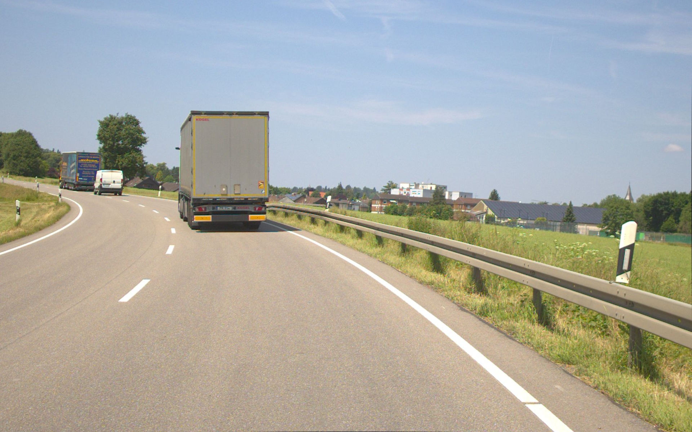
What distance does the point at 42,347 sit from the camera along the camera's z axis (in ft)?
39.1

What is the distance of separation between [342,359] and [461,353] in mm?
1145

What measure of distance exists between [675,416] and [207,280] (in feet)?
42.5

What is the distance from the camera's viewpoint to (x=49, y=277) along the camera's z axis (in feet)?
69.9

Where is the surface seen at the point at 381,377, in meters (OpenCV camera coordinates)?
(0.31, 1.35, 10.09)

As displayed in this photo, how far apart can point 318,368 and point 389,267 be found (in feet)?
41.9

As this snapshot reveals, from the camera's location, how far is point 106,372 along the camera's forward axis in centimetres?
1027

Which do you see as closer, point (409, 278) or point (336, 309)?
point (336, 309)

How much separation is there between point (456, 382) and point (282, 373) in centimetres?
146

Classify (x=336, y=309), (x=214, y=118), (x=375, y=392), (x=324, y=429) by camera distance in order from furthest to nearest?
1. (x=214, y=118)
2. (x=336, y=309)
3. (x=375, y=392)
4. (x=324, y=429)

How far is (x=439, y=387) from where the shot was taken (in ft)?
31.2

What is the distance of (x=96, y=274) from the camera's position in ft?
72.1

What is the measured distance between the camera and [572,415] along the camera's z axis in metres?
8.29

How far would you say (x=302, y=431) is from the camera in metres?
7.89

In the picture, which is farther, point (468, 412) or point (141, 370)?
point (141, 370)

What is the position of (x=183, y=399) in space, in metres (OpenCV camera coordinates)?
(-1.16, 1.36, 9.00)

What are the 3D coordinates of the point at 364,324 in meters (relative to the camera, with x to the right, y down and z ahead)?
(0.23, 1.27, 13.89)

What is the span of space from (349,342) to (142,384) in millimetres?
3013

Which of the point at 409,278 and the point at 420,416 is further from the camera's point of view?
the point at 409,278

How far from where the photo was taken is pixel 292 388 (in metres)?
9.49

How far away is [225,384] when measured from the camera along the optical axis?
9.75m

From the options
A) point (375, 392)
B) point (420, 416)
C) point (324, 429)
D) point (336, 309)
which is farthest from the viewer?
point (336, 309)

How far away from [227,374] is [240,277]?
438 inches
